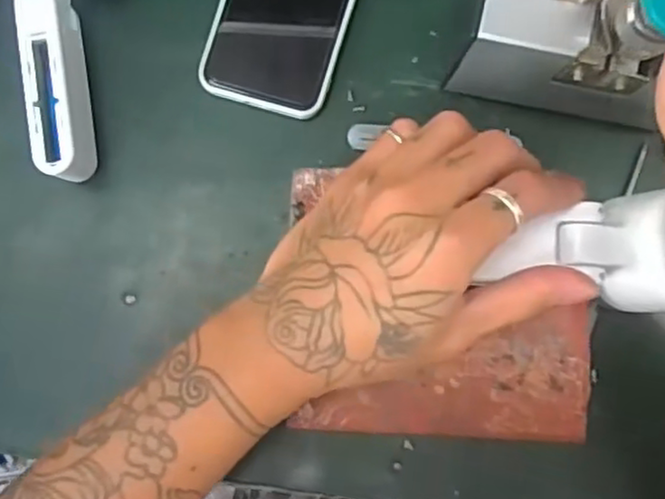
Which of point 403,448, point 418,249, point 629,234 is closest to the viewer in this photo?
point 418,249

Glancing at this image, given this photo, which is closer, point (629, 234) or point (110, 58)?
point (629, 234)

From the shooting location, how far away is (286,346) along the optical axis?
0.917ft

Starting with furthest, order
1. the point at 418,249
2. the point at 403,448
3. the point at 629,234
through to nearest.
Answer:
the point at 403,448 → the point at 629,234 → the point at 418,249

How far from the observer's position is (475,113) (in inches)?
15.06

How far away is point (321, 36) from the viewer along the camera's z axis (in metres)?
0.37

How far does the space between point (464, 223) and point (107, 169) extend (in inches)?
8.47

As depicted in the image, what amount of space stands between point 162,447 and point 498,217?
0.17m

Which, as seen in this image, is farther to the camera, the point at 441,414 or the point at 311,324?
the point at 441,414

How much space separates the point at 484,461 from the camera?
36.7cm

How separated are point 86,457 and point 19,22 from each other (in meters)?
0.22

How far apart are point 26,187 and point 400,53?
0.23 metres

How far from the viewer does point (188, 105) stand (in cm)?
36.8

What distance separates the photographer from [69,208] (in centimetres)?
36.9

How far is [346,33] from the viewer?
380 mm

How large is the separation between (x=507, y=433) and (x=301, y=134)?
18.8 centimetres

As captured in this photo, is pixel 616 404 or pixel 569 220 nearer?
pixel 569 220

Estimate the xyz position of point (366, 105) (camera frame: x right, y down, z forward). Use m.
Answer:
(0.019, -0.082, 0.378)

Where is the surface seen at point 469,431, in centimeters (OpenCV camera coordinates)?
(6.4, 8.7, 32.8)

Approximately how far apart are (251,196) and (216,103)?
0.06 meters

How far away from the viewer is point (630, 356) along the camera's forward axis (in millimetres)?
390

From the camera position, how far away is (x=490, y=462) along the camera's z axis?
0.37 m

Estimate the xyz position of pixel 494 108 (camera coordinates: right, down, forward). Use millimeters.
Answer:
(90, -80, 382)
